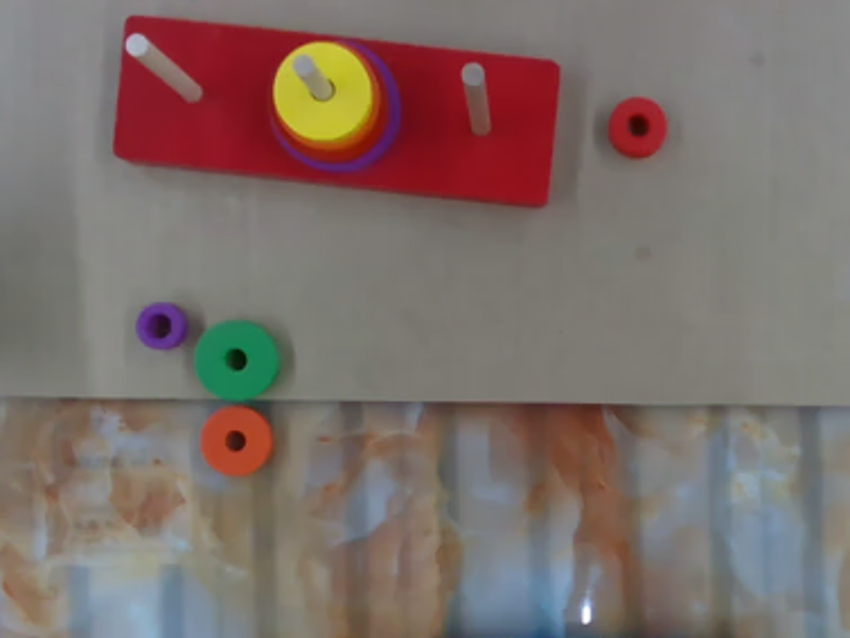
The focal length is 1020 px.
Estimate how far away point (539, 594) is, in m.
0.443
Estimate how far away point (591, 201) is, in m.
0.431
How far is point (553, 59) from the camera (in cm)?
42.9
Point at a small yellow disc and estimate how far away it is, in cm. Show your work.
Position in the image: (330, 122)
Opposite edges: (324, 43), (324, 147)
Size in the image = 147 - 43 = 104 px
True size ≈ 3.9 cm
Depth = focal length * true size / size in the image = 1020 * 3.9 / 104 = 38.2 cm
